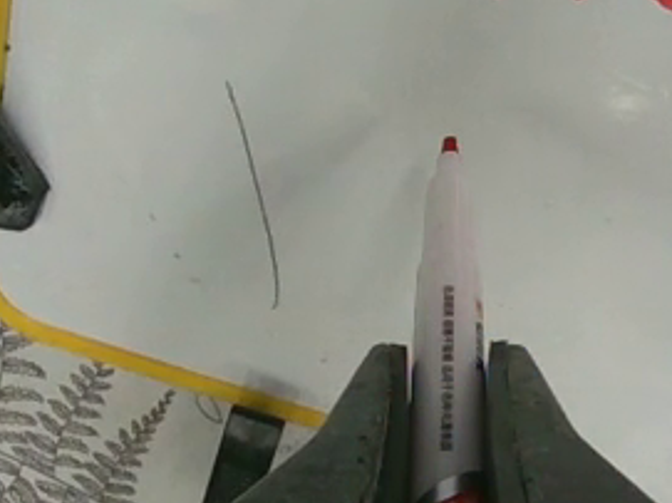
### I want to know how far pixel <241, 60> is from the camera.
21.7 cm, roughly.

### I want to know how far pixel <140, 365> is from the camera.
26.9 cm, roughly.

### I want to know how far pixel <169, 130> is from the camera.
23.0 cm, roughly.

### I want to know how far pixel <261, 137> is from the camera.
22.6 cm, roughly.

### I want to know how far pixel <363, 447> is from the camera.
10.5 cm, roughly.

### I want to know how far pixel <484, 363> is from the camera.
13.7 cm, roughly.

